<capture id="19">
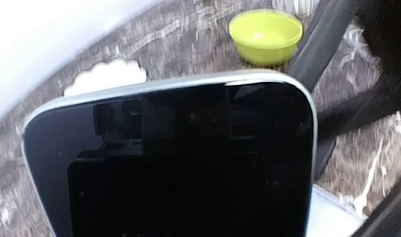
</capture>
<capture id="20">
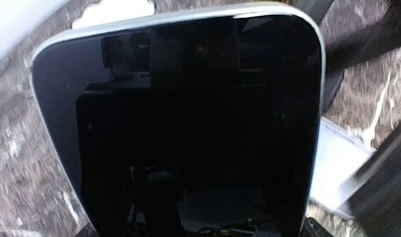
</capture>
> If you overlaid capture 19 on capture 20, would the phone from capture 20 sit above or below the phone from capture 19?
above
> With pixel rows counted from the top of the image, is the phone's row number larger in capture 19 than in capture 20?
yes
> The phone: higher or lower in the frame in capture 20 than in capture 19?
higher
